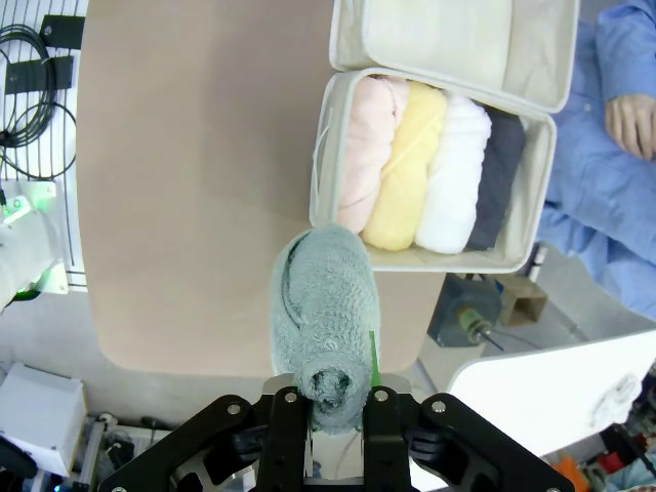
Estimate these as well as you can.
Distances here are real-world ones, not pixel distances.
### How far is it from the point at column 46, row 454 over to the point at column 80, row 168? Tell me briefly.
Roughly 1.67 meters in a straight line.

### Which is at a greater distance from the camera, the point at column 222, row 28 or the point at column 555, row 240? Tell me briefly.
That's the point at column 555, row 240.

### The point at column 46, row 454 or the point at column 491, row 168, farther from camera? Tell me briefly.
The point at column 46, row 454 lies farther out.

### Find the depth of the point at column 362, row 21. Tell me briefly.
Roughly 0.31 meters from the viewpoint.

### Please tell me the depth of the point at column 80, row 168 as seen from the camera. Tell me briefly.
0.43 meters, roughly.

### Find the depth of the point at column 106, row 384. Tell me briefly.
About 1.67 meters from the camera.

